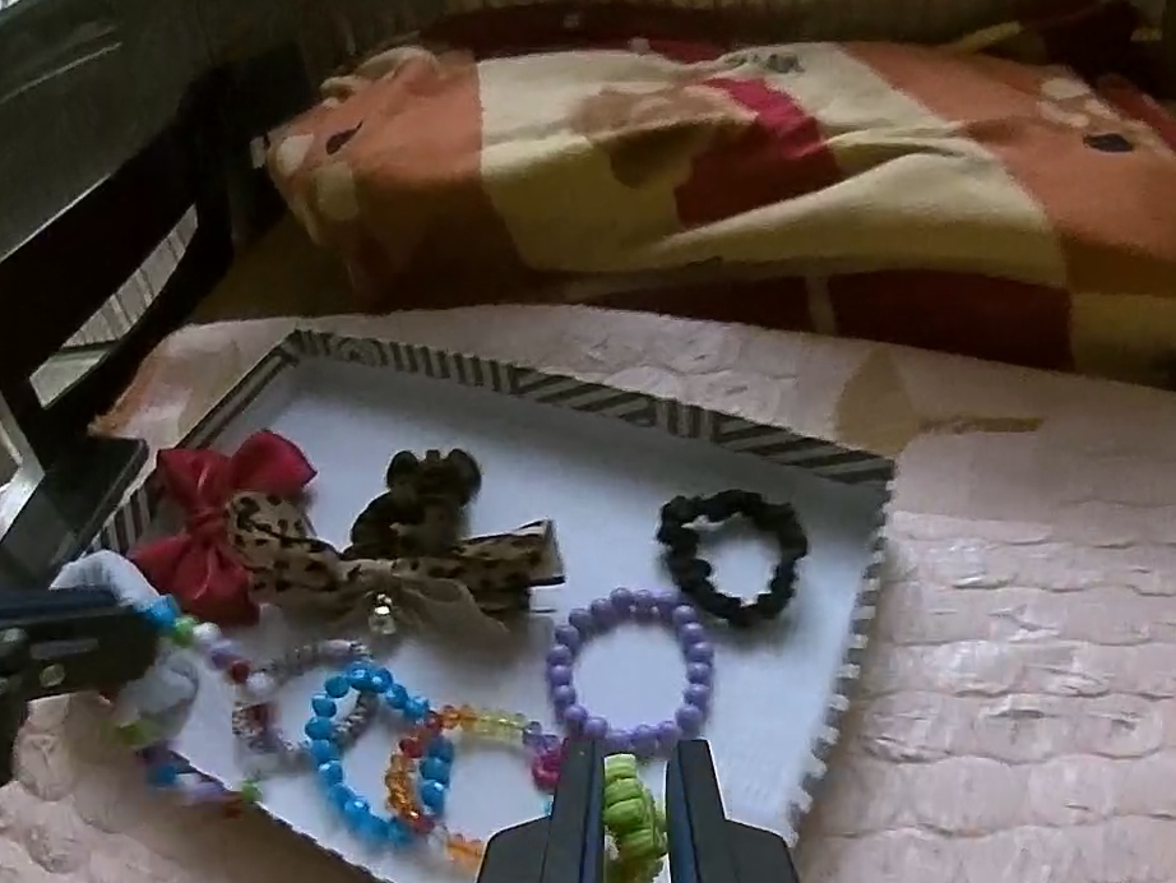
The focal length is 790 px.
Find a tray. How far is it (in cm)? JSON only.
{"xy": [584, 456], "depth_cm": 35.9}
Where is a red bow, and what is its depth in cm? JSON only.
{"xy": [195, 564], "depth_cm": 31.9}
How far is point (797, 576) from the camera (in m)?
0.312
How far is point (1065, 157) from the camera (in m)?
0.324
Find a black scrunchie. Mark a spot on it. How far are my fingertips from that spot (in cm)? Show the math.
Where the fingertips would meet: at (624, 776), depth ~ 12.9 cm
Black scrunchie: at (690, 571), depth ~ 30.8 cm
Ahead = object depth - fingertip depth = 30.8 - 12.9 = 17.9 cm
Right of the fingertips ~ 2.7 cm
Down from the fingertips ~ -3.2 cm
Distance = sqrt(ahead**2 + right**2 + down**2) = sqrt(17.9**2 + 2.7**2 + (-3.2)**2) = 18.4 cm
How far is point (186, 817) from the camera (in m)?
0.263
